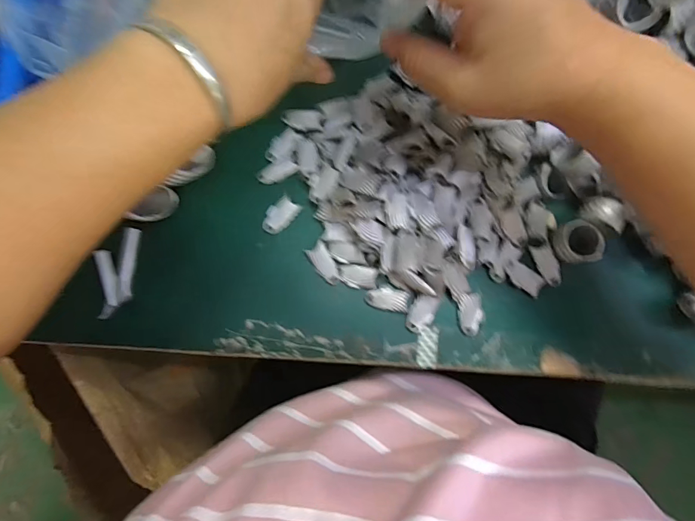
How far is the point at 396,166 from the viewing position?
0.27 metres

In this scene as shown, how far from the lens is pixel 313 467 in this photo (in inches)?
7.77

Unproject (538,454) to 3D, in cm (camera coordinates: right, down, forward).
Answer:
(9.9, 10.2, 21.4)

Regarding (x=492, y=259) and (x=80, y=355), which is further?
(x=80, y=355)

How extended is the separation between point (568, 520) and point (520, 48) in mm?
206

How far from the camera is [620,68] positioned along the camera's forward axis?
17.8cm

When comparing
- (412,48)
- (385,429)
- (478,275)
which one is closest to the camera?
(412,48)

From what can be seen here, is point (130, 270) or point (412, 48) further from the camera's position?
point (130, 270)

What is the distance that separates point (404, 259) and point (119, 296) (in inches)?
7.86

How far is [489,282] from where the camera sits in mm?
291

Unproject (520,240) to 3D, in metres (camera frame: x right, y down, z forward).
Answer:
(0.124, -0.015, 0.293)

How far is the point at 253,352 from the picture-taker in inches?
10.84

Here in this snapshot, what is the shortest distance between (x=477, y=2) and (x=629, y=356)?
26.1 cm

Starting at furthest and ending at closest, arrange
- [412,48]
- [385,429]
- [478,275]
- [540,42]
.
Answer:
[478,275] > [385,429] > [412,48] > [540,42]

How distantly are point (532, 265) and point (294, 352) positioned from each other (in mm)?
185

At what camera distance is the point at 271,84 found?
0.628 feet

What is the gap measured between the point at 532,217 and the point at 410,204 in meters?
0.10

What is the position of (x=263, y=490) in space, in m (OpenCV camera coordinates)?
(-0.041, 0.110, 0.186)

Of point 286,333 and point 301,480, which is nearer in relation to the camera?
point 301,480

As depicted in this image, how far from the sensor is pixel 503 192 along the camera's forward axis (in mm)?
285

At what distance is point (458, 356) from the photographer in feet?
0.93

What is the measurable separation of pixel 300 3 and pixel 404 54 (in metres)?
0.06

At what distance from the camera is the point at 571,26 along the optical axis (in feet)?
0.58
